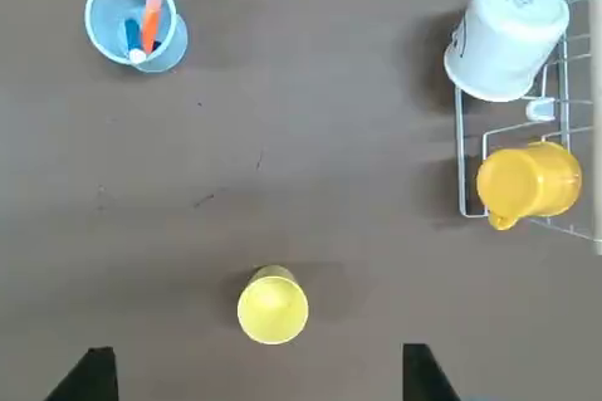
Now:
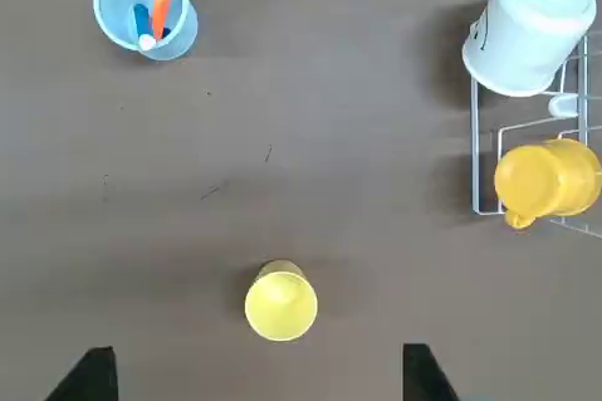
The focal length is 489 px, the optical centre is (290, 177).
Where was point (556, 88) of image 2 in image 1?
[535, 93]
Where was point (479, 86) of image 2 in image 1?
[462, 92]
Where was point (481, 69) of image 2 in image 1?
[462, 76]
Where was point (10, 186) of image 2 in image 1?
[7, 198]
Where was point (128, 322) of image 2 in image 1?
[125, 329]
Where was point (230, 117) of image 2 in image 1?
[221, 126]
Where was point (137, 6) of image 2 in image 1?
[128, 21]
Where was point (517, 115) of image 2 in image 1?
[500, 119]
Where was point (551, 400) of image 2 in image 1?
[542, 398]
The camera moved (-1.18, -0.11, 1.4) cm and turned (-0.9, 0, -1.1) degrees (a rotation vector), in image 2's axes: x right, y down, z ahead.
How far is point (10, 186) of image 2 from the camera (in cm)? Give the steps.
Match in image 1: (7, 198)
Lens distortion: small
Corrected for the turn = (7, 198) rotated by (0.9, 0, 1.1) degrees = (7, 185)
Shift in x = 7 − 10 = -3 px, too small to triangulate
Depth by eye ≈ 57.3 cm
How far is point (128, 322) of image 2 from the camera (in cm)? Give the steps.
Match in image 1: (125, 329)
Lens distortion: small
Corrected for the turn = (125, 329) rotated by (0.9, 0, 1.1) degrees = (123, 317)
Shift in x = 123 − 128 = -5 px, too small to triangulate
Depth by eye ≈ 59.4 cm
